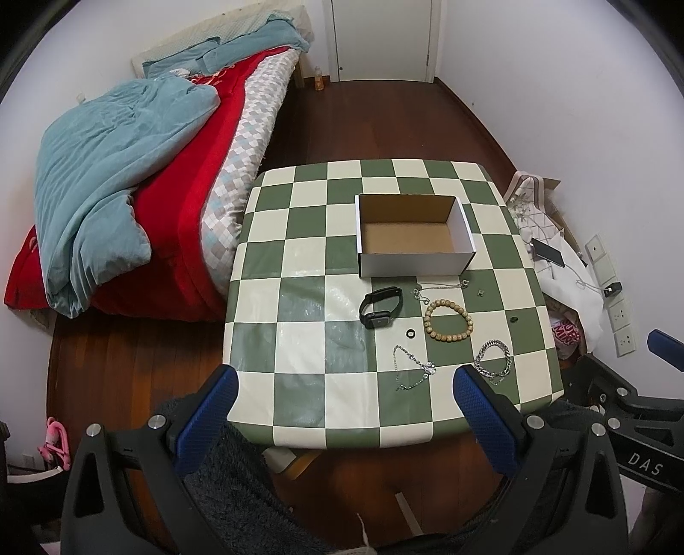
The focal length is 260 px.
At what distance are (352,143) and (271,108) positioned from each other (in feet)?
2.00

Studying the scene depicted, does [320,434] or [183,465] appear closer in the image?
[183,465]

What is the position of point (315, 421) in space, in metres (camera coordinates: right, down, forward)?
(-0.041, 0.183, 0.331)

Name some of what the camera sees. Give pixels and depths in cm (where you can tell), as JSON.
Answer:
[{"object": "wooden bead bracelet", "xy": [448, 319]}, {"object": "small ring", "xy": [411, 333]}, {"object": "open cardboard box", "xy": [412, 238], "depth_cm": 45.2}, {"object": "thick silver chain bracelet", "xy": [493, 361]}, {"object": "black watch band", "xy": [380, 305]}, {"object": "bed", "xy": [170, 192], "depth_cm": 48.8}]

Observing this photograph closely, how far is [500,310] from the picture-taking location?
0.38 m

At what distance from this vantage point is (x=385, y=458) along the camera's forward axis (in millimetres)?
654

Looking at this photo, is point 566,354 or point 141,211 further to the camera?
point 566,354

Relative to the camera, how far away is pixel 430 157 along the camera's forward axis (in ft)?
4.00

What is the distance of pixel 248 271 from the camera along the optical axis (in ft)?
1.45

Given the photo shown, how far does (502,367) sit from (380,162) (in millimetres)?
494

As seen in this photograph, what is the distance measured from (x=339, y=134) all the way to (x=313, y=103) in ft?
1.86

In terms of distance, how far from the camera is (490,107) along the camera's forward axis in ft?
3.66

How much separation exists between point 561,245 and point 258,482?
3.622 feet

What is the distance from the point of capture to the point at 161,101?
0.55m

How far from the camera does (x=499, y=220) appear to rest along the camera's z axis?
46.6 centimetres

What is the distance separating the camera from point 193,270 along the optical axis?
49.6 centimetres

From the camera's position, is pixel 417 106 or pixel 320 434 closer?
pixel 320 434

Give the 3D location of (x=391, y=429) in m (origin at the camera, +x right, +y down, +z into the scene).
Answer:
(0.064, 0.192, 0.321)
